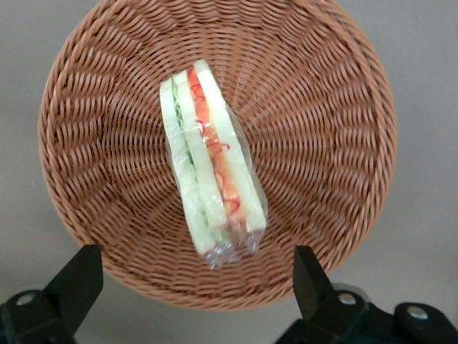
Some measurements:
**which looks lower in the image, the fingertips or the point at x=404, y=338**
The point at x=404, y=338 is lower in the image.

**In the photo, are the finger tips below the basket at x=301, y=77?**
Yes.

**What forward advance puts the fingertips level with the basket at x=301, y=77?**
Moving straight along its axis, the tool tip reaches the level of the basket after 14.7 centimetres.

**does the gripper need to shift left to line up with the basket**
No

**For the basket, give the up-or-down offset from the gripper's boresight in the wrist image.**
In the end effector frame, the vertical misalignment between the approach axis and the basket is 9.1 centimetres up.

